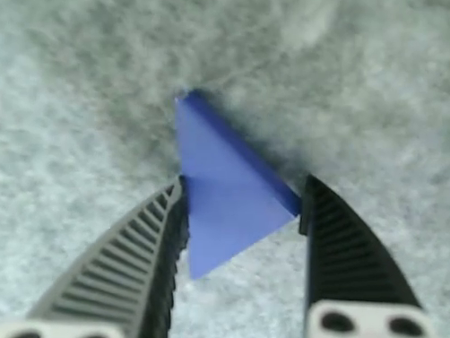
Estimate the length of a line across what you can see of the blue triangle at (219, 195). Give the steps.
Actual size ≈ 4.2 cm
Edge pixels: (175, 126), (250, 244)
Size in pixels = √((250 - 175)² + (244 - 126)²) = 140 px
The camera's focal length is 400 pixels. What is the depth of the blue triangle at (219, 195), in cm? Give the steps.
Distance from the camera = focal length × actual size / size in pixels = 400 × 4.2 / 140 = 12.0 cm
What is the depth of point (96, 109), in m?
0.108
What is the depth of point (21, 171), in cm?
11.6
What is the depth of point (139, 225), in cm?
10.2
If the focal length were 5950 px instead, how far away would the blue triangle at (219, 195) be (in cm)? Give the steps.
Distance from the camera = focal length × actual size / size in pixels = 5950 × 4.2 / 140 = 178.5 cm
